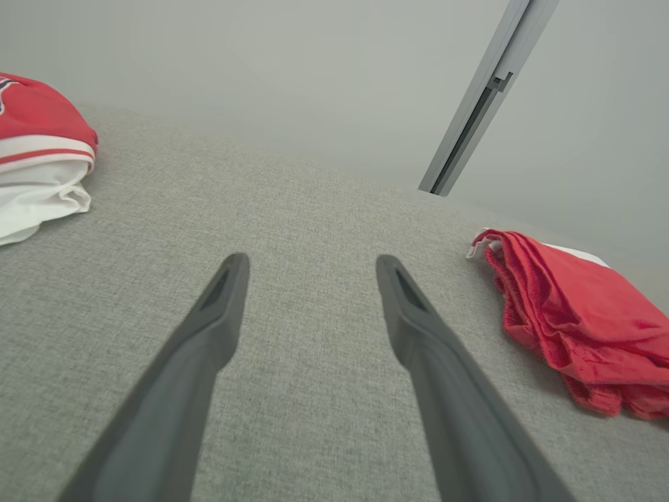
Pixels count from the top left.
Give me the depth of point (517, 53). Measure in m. It's roughly 0.587 m from the lens.
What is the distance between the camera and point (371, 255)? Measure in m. Somewhere near 0.269 m.
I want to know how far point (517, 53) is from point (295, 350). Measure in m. It comes to 0.660 m.
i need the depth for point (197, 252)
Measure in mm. Somewhere near 224 mm.
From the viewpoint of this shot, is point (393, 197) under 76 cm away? yes
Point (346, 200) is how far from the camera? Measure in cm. Estimated at 33.1 cm.
